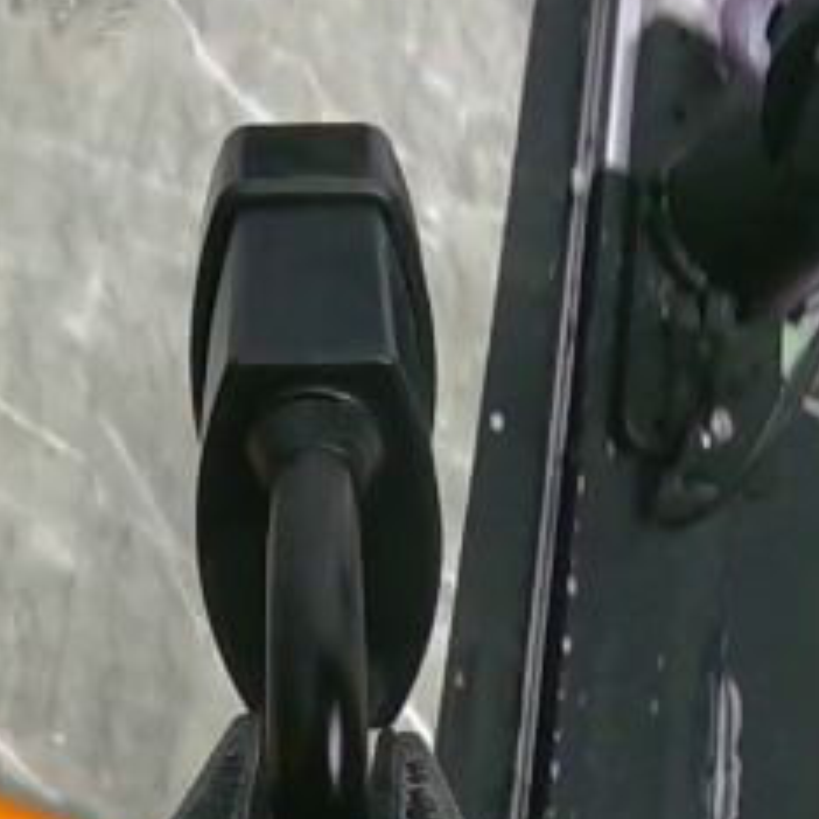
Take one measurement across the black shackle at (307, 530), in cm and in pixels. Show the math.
Real size ≈ 2.5 cm
Opposite edges: (196, 534), (438, 526)
Size in pixels = sqrt((438 - 196)^2 + (534 - 526)^2) = 242 px
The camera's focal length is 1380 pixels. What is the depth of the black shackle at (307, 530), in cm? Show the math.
Distance = focal length * real size / size in pixels = 1380 * 2.5 / 242 = 14.3 cm
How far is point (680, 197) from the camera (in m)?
0.490
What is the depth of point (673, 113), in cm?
53.5
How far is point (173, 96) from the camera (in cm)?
42.5
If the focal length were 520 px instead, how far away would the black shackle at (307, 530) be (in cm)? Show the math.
Distance = focal length * real size / size in pixels = 520 * 2.5 / 242 = 5.4 cm
